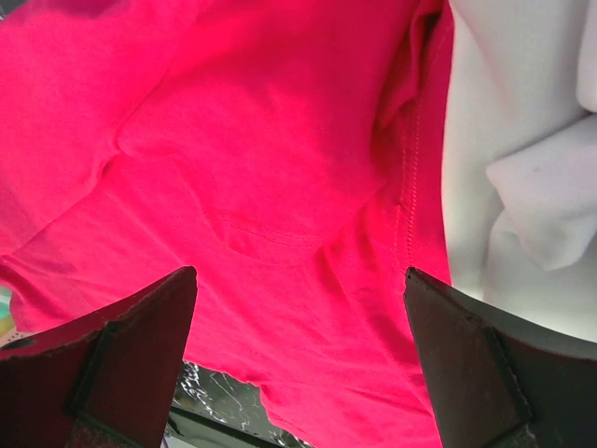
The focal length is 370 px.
The forward distance from the fingertips along the gripper's pointing direction to the pink cloth at (233,140) is 6.5 cm.
To grasp the pink cloth at (233,140), the jaws have to slide left.
The off-center distance of the white t-shirt at (522,140) from the gripper centerline is 6.0 cm right.
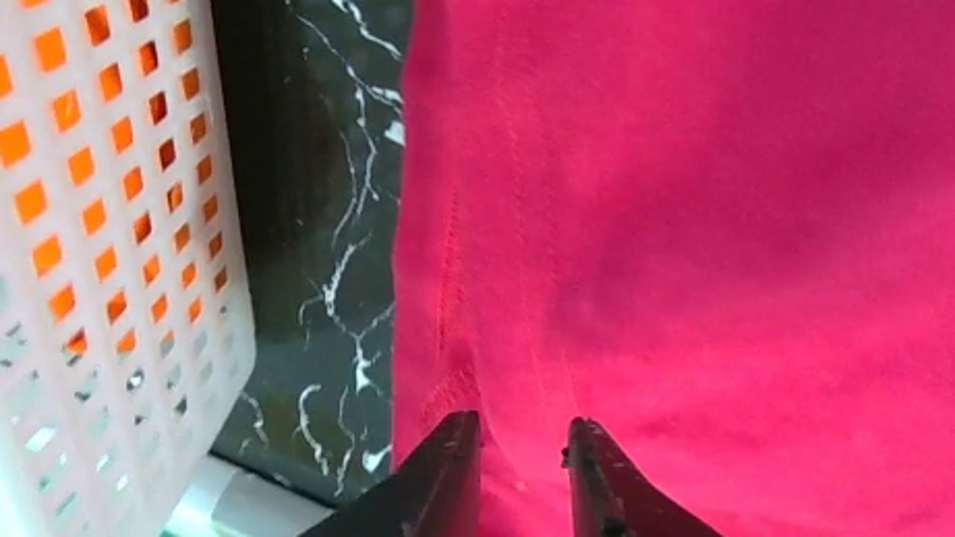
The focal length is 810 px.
The forward distance from the fingertips along the gripper's pointing direction to the pink shirt at (800,193) is 3.7 cm.
To grasp the pink shirt at (800,193), the jaws have to slide right.
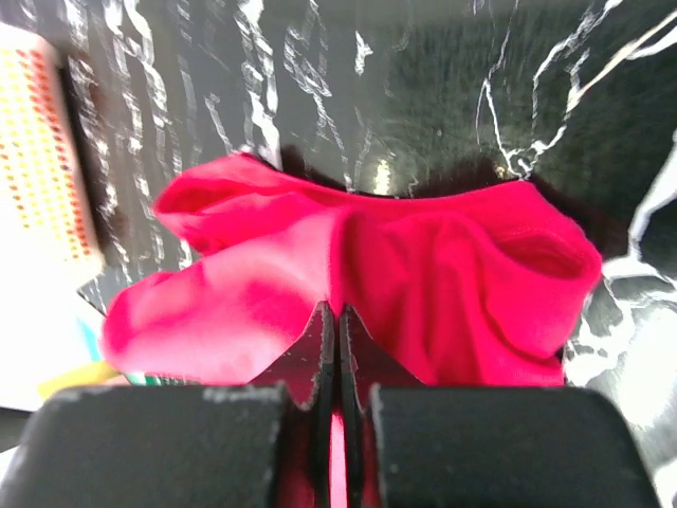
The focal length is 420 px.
The forward distance from the fingertips along the gripper's pointing direction to the pink cloth at (444,275) is 2.4 cm.
To grasp the pink cloth at (444,275), the jaws have to slide right.
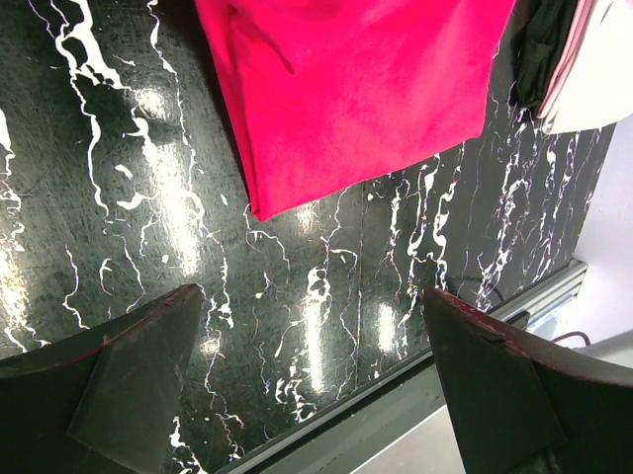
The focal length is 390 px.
The forward distance from the fingertips along the gripper's pointing direction to the pink shirt at (356,89) is 17.3 cm.
To grasp the pink shirt at (356,89), the jaws have to slide right.
